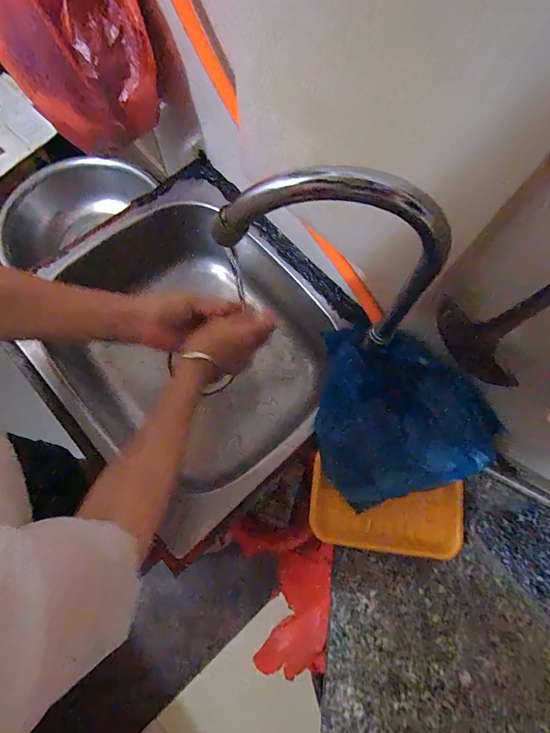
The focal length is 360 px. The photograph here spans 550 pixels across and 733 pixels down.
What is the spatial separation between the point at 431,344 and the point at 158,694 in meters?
1.243

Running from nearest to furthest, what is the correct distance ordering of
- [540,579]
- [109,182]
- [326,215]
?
[326,215] → [540,579] → [109,182]

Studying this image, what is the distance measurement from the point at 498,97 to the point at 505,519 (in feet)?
1.392

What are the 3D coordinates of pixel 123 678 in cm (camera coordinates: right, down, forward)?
(-43.6, 89.9, 103.1)

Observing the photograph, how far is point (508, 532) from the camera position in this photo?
16.59 inches

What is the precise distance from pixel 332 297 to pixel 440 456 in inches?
9.65

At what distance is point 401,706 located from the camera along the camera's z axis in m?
0.388

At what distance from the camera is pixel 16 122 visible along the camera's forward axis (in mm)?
1122

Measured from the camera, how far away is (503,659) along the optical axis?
0.404 metres

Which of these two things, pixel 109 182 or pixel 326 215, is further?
pixel 109 182

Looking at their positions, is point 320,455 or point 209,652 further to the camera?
point 209,652

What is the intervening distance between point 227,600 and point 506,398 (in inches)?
41.49

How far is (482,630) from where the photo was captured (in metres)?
0.413

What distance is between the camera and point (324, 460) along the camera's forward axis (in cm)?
44.0

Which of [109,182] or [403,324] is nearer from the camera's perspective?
[403,324]

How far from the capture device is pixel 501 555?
0.423 meters

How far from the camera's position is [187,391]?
0.591m

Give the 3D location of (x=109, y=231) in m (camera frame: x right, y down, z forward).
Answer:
(-0.249, -0.204, 0.540)

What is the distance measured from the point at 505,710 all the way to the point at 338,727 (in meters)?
0.184

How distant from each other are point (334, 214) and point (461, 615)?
1.547 ft

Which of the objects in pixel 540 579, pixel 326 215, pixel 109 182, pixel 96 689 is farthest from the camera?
pixel 96 689

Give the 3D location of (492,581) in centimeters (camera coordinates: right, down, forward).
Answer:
(25.7, 25.4, 42.4)

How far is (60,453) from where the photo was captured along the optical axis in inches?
16.60
